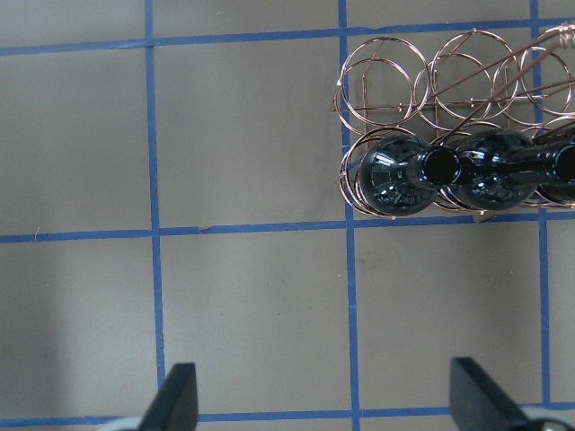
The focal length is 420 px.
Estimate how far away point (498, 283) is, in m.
0.515
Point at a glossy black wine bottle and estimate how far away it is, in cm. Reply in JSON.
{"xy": [392, 174], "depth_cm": 33.7}
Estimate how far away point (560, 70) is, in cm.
51.0
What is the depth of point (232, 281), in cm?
52.4
